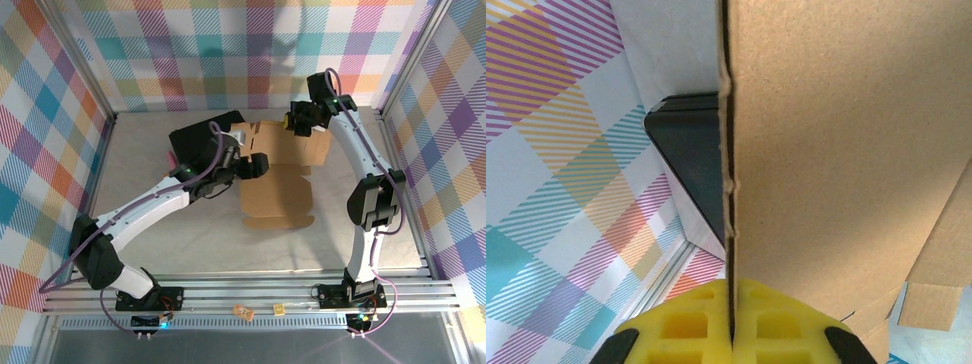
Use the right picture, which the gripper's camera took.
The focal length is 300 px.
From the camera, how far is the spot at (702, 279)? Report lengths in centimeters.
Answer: 83.6 centimeters
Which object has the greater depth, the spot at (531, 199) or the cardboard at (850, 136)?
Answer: the spot at (531, 199)
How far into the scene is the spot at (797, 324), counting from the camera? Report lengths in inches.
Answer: 2.6 inches
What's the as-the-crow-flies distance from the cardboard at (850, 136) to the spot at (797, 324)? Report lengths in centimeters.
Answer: 5.8 centimeters
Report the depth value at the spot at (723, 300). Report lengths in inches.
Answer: 2.9 inches
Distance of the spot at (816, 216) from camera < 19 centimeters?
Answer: yes
